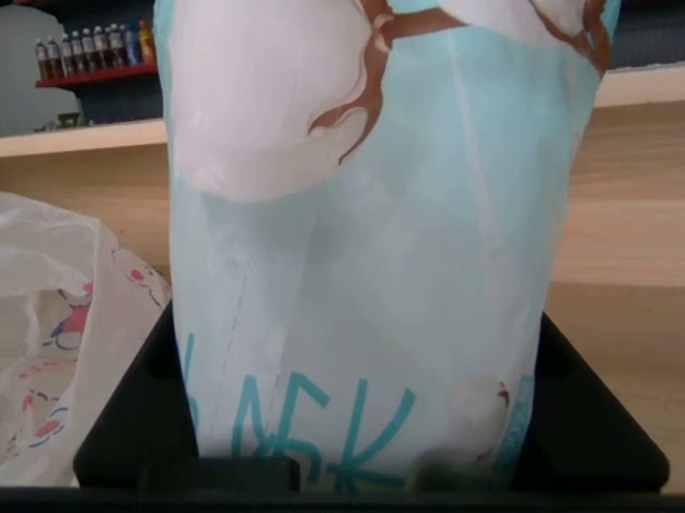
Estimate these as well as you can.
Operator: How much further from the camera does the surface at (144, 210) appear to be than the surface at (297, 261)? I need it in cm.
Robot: 47.9cm.
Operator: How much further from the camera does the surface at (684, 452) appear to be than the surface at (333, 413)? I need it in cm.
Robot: 18.1cm.
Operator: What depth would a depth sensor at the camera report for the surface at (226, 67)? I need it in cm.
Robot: 6.2cm.
